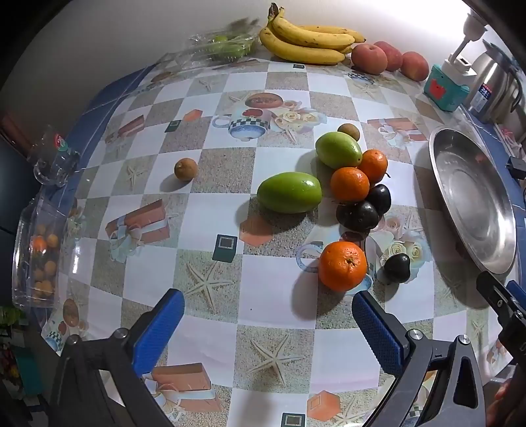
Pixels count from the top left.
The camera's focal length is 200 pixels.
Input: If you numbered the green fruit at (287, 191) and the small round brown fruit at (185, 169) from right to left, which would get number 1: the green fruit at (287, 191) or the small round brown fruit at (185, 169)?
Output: The green fruit
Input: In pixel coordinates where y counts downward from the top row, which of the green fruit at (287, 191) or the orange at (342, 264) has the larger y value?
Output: The orange
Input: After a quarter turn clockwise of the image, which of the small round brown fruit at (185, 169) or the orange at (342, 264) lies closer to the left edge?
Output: The orange
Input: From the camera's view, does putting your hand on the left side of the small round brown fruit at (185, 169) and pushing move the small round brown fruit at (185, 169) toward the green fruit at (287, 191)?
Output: Yes
